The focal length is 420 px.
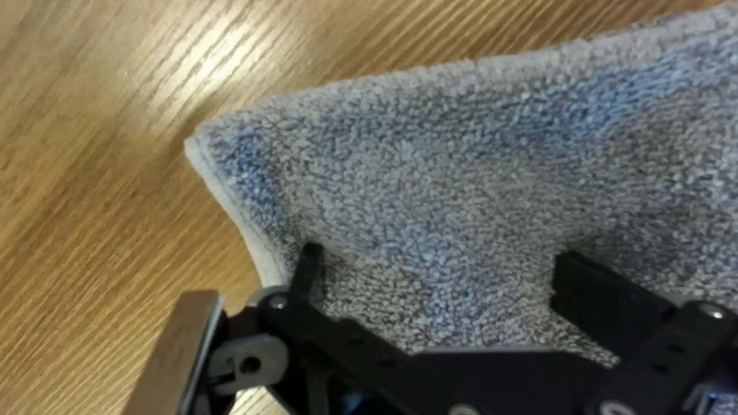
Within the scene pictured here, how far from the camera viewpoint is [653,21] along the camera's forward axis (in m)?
0.130

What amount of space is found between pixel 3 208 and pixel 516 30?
20.5cm

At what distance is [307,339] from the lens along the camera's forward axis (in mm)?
93

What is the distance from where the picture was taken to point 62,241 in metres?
0.172

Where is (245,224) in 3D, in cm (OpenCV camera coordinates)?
(-4.5, 0.5, 15.2)

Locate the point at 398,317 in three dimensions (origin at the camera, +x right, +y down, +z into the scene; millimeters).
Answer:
(10, 41, 161)

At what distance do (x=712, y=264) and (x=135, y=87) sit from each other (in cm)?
21.0

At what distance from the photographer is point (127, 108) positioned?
153mm

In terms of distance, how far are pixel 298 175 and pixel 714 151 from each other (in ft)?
0.437

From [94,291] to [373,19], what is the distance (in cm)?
15.7

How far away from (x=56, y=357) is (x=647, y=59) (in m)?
0.259

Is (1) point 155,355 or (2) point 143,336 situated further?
(2) point 143,336

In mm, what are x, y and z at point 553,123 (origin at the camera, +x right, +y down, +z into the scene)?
(58, -27, 135)

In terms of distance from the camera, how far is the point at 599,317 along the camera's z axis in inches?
5.14

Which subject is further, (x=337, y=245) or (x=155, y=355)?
(x=337, y=245)

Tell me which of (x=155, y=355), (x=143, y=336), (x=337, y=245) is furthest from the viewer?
(x=143, y=336)

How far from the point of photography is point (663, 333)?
0.092 meters

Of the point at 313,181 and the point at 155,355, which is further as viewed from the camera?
the point at 313,181

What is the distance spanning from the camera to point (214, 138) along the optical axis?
0.141 m

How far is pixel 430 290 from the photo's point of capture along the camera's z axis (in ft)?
0.515

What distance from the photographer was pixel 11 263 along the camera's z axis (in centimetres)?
17.7

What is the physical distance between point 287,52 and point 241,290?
0.094 metres

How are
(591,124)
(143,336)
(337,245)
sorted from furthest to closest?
(143,336) → (337,245) → (591,124)
